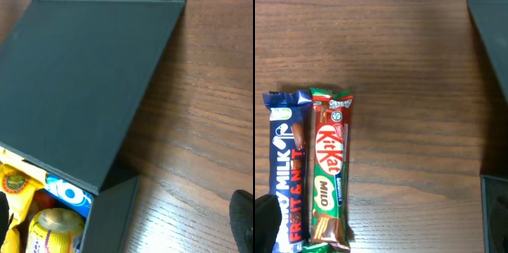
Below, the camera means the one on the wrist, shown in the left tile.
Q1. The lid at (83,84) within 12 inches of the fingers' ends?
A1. yes

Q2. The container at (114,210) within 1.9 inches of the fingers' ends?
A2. no

